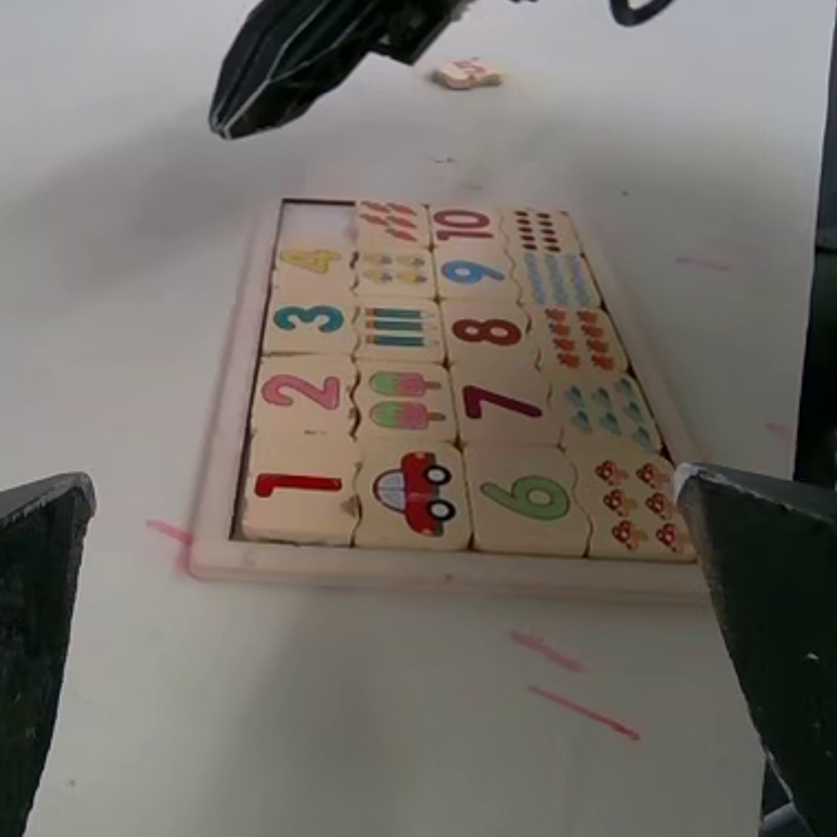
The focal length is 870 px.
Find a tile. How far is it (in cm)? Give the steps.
Pixel: (410, 485)
Endpoints: (359, 493), (466, 496)
Size in the image = √((466 - 359)² + (496 - 493)²) = 107 px
Real size ≈ 2.6 cm
Distance from the camera = focal length · real size / size in the image = 870 · 2.6 / 107 = 21.1 cm
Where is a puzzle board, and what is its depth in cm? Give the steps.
Pixel: (446, 419)
Endpoints: (220, 386), (671, 408)
Size in the image = √((671 - 220)² + (408 - 386)²) = 452 px
Real size ≈ 12.9 cm
Distance from the camera = focal length · real size / size in the image = 870 · 12.9 / 452 = 24.8 cm
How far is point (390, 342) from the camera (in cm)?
26.6
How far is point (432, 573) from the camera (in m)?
0.195
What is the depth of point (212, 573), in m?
0.194
